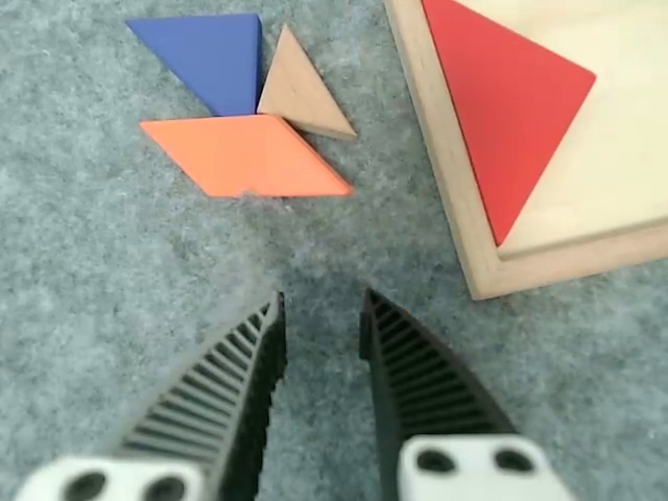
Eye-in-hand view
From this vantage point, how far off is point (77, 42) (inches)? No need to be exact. About 7 inches.
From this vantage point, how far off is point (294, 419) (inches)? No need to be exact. About 5 inches.
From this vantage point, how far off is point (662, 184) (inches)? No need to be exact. About 6 inches.
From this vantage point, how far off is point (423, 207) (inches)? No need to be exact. About 6 inches.
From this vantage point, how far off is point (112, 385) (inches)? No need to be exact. About 6 inches.
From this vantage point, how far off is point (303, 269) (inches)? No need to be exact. About 6 inches.
